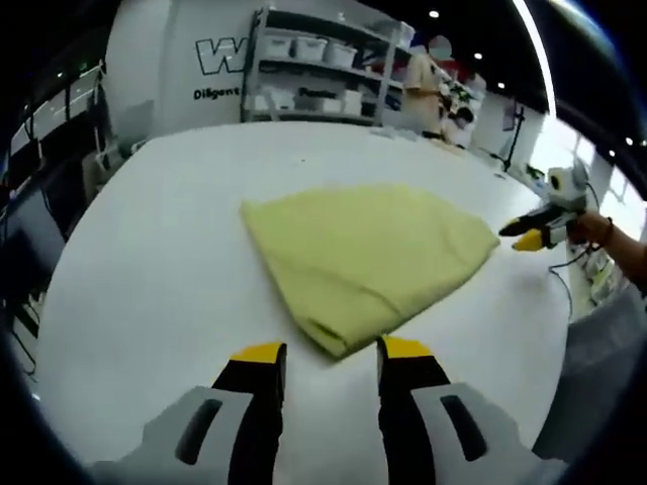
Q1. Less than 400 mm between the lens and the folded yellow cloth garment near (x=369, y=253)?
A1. yes

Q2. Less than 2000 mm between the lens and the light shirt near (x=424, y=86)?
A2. yes

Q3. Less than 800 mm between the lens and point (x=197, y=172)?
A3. yes

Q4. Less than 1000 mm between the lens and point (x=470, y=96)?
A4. no

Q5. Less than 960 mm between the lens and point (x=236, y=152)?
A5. yes

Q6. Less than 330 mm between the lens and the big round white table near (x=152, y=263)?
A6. yes

